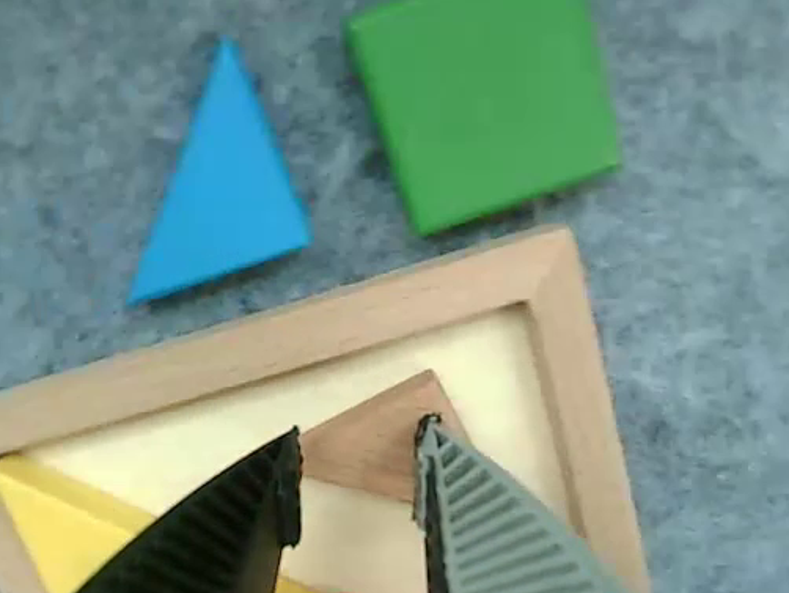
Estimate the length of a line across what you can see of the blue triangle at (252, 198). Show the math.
True span ≈ 2.3 cm
Opposite edges: (175, 170), (307, 218)
Span in pixels = √((307 − 175)² + (218 − 170)²) = 140 px
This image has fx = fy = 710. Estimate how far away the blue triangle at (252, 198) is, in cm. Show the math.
Depth = focal length × true span / span in pixels = 710 × 2.3 / 140 = 11.7 cm
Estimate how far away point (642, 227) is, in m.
0.125
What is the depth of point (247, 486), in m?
0.113
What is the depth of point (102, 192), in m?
0.124
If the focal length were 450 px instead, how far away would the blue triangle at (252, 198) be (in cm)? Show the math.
Depth = focal length × true span / span in pixels = 450 × 2.3 / 140 = 7.4 cm
